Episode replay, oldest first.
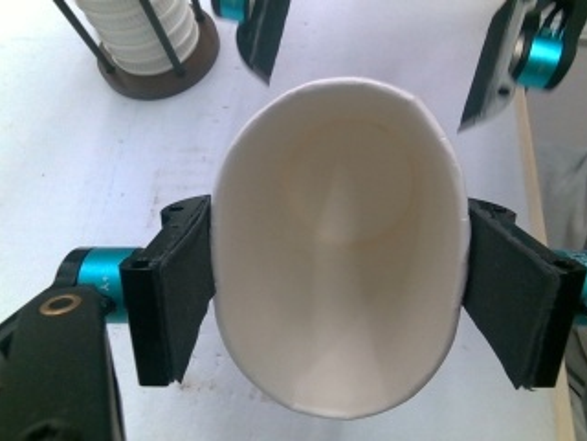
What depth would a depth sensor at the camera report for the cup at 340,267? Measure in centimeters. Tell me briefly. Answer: Roughly 13.0 cm from the viewpoint.
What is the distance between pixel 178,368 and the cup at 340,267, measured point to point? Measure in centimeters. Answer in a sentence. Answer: It comes to 6.5 cm.
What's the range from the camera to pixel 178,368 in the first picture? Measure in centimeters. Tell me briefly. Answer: 7.8 cm, roughly.
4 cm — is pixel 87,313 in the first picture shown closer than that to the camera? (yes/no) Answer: No
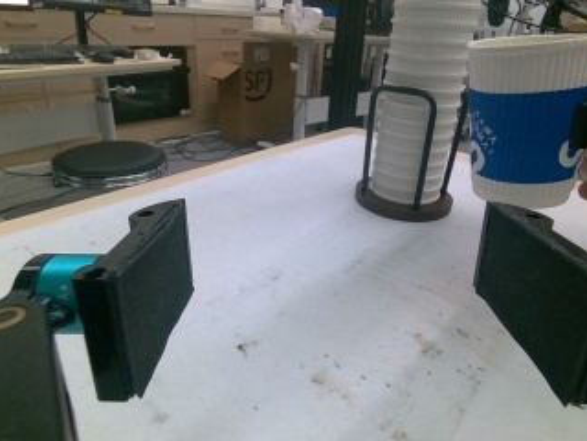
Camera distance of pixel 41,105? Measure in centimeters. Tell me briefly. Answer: Looks like 192.8 cm.
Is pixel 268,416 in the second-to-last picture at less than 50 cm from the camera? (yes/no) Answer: Yes
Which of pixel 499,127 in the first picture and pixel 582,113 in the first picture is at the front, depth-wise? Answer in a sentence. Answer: The nearer one is pixel 499,127 in the first picture.
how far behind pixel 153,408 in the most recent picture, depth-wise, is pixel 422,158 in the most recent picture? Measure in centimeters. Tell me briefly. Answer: About 18.2 cm further away.
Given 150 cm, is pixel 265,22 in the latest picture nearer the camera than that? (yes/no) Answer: No
